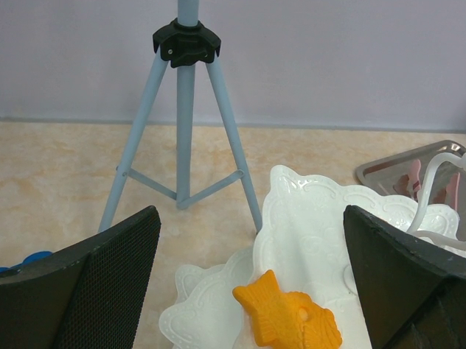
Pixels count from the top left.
Input: Give me the side offset to the pale blue tripod, measured from the fingertips. (Unit: cm)
Output: Estimate: 5.5 centimeters to the left.
Input: Q: lateral offset of the orange fish-shaped pastry from the end effector's fingertips. (Unit: cm)
Output: About 2.3 centimeters to the right, I think.
Input: Distance from the jaw tips to the pale blue tripod along the approach axis in cm?
Output: 19.4 centimeters along the approach axis.
